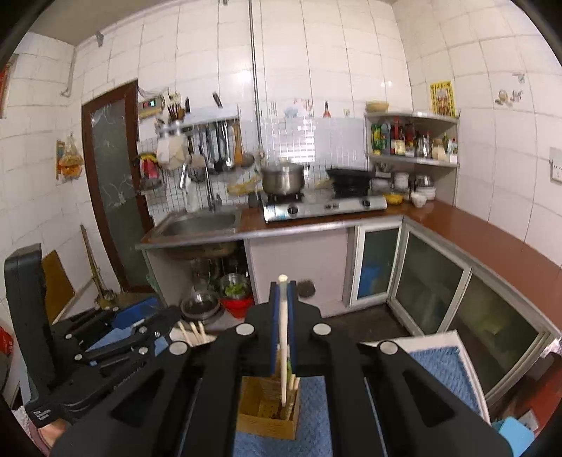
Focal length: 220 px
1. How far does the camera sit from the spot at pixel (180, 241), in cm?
100.2 cm
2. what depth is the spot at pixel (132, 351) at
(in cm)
10.5 cm
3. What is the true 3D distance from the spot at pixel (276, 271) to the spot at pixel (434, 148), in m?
1.345 m
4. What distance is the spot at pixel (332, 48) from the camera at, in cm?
120.2 cm
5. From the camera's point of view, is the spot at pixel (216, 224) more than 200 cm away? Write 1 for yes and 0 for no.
0
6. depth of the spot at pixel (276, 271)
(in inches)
47.8 in
